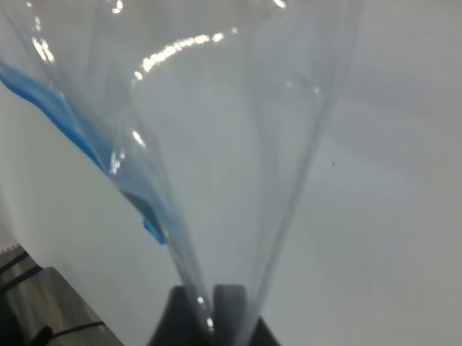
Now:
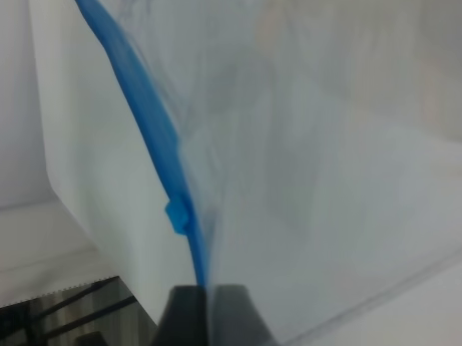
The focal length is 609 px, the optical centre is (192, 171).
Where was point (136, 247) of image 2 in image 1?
[4, 190]
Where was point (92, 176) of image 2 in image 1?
out of view
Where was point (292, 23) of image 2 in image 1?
out of view
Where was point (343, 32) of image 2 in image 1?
out of view
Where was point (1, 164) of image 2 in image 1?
out of view
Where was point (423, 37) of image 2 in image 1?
out of view
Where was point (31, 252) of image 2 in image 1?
out of view
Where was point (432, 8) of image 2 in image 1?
out of view
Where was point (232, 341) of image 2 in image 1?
on the gripper
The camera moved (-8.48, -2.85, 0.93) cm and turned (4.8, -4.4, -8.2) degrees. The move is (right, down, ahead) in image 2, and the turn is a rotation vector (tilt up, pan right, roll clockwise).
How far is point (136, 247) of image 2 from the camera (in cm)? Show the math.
In image 1: (4, 190)
Lens distortion: small
Without the rotation = (4, 190) rotated by (-4.8, 4.4, 8.2) degrees = (49, 217)
Disparity in x = 49 - 136 = -87 px
Pixels from centre = 49 - 192 = -143 px
Depth = (focal length * move right - pixels from centre * move ahead) / disparity = (609 * (-8.48) - (-143) * 0.93) / (-87) = (-5164.32 - (-132.99)) / (-87) = -5031.33 / (-87) = 57.8 cm
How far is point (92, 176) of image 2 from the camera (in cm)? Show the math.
In image 1: out of view, so can't triangulate
Depth by eye ≈ 66.0 cm
